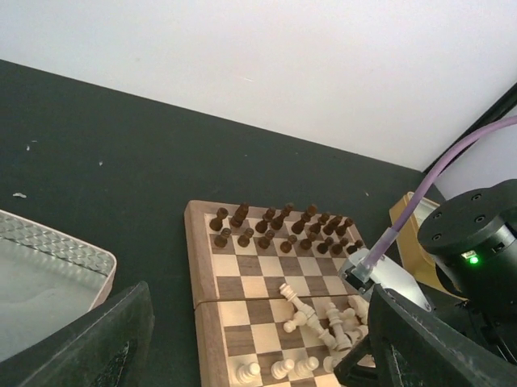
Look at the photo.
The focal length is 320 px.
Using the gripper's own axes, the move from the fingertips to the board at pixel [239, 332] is 2.4 centimeters left, 19.9 centimeters down and 16.2 centimeters forward.
